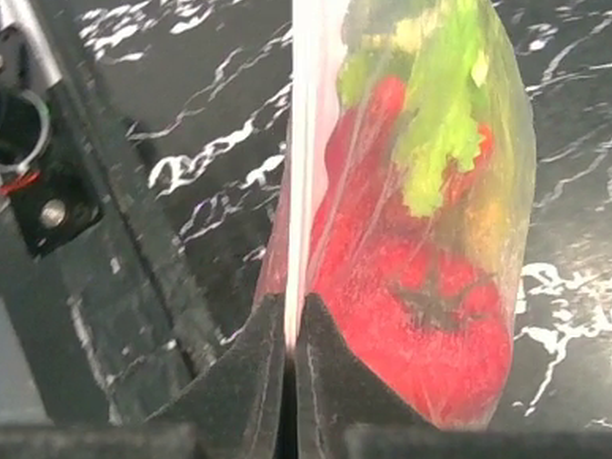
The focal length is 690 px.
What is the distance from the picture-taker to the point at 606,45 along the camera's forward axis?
1.410 ft

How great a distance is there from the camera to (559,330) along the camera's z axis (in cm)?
41.4

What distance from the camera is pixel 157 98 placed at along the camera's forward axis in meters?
0.526

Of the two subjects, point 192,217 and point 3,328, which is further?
point 3,328

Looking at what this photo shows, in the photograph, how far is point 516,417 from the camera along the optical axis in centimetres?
41.4

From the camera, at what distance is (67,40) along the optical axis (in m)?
0.566

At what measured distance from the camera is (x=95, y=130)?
542mm

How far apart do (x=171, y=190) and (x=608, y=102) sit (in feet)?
0.999

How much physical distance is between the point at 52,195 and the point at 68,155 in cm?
3.4

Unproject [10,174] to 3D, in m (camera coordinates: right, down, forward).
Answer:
(-0.237, -0.044, 0.544)

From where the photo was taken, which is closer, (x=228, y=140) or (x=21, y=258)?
(x=228, y=140)

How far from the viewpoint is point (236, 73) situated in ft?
1.670

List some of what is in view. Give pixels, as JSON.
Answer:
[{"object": "pink zipper", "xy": [312, 67]}]

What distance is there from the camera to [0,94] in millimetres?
490

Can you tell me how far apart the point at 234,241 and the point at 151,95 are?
13.8cm

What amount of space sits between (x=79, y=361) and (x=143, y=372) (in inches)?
2.12

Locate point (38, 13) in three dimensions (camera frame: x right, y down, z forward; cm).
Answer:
(-23.0, -18.5, 58.1)

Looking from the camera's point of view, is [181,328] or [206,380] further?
[181,328]
